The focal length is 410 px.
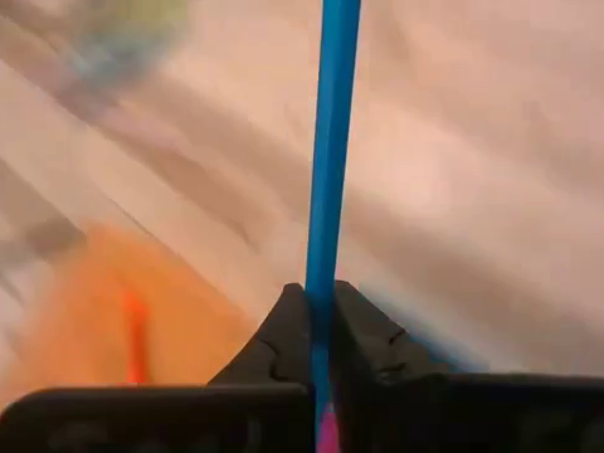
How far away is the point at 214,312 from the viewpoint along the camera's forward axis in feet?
1.10

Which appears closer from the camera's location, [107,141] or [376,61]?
[376,61]

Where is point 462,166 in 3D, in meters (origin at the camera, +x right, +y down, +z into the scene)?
(0.115, -0.043, 0.304)

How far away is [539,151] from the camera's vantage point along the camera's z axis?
291 mm

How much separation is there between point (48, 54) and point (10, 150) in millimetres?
127

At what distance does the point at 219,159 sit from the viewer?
0.37 meters

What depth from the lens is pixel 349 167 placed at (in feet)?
1.08

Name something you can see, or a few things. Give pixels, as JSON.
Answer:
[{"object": "blue pen", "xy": [334, 139]}]

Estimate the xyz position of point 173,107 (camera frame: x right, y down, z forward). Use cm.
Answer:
(-12.9, -11.8, 39.7)

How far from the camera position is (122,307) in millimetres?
364

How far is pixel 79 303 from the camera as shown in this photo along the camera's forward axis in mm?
380

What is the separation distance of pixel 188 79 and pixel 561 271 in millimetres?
352

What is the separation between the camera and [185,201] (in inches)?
14.52

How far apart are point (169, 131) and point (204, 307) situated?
17.7 centimetres

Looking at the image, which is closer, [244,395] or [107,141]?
[244,395]

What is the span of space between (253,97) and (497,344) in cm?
27.6

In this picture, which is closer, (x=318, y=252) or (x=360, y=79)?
(x=318, y=252)

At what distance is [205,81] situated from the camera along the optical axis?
1.284ft
